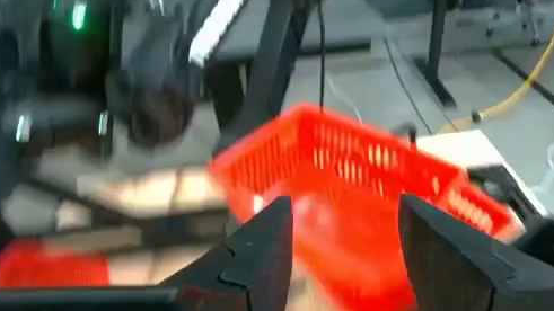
Q1. what depth is the spot at pixel <475, 71> at
Give it in centimetres.
A1. 239.3 cm

Q2. what depth is the spot at pixel <396, 153> at
Give it in centimetres.
A2. 35.5 cm

Q3. what depth is the spot at pixel <140, 232> at
Give it in centimetres.
A3. 57.5 cm

Q4. what depth is the spot at pixel <67, 26> at
Give it in centimetres.
A4. 26.3 cm

Q5. what depth is the spot at pixel <379, 80> at
Give it in centimetres.
A5. 242.0 cm

Q6. what depth is the spot at pixel <491, 90> at
Give it in centimetres.
A6. 217.8 cm

Q7. Now find how far the spot at pixel <140, 232> is from the spot at pixel <396, 153>. Give it in centimetres.
A7. 40.6 cm

